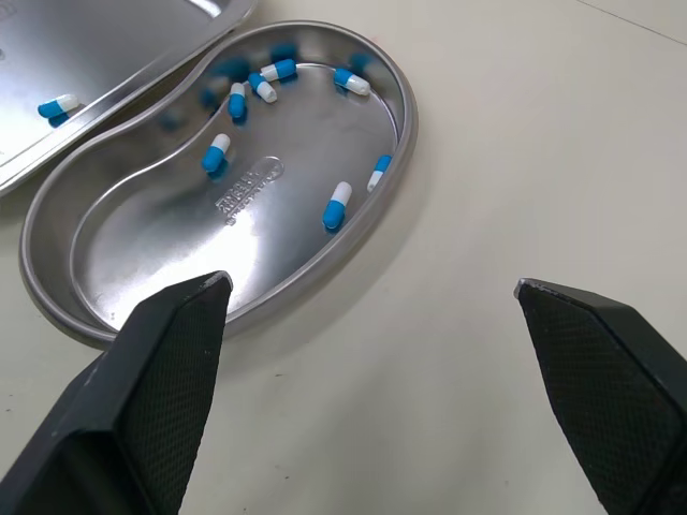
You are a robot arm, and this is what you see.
When you look at this photo, can you tell me which of the two, the spot at (274, 423) or the spot at (486, 149), is positioned farther away from the camera that took it? Answer in a sentence.
=> For the spot at (274, 423) versus the spot at (486, 149), the deeper object is the spot at (486, 149).
Give the depth of the spot at (418, 309) relative to the camera. Answer in a sentence.
=> The spot at (418, 309) has a depth from the camera of 16.3 centimetres.
Please report the distance between the lens and the spot at (429, 262). Answer in a sentence.
=> The depth of the spot at (429, 262) is 17.2 centimetres.
What is the depth value of the spot at (312, 356)? Answer in a sentence.
=> The camera's distance to the spot at (312, 356) comes out to 15.7 centimetres.
Estimate the camera's range to the spot at (130, 283). Answer in a sentence.
=> The distance between the lens and the spot at (130, 283) is 17.2 centimetres.
Let me know the depth of the spot at (75, 304). Answer in a sentence.
=> Measured from the camera, the spot at (75, 304) is 15.9 centimetres away.
What is the Euclidean distance between the spot at (130, 283) and the spot at (274, 423)? Answer in a sentence.
=> The distance of the spot at (130, 283) from the spot at (274, 423) is about 8.3 centimetres.
